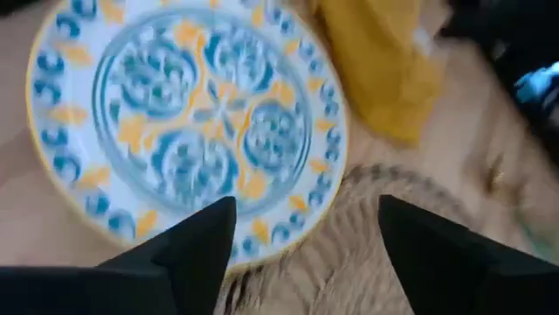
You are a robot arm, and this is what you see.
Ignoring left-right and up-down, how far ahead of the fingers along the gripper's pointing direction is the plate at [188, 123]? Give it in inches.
Roughly 3 inches.
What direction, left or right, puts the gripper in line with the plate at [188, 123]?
Left.
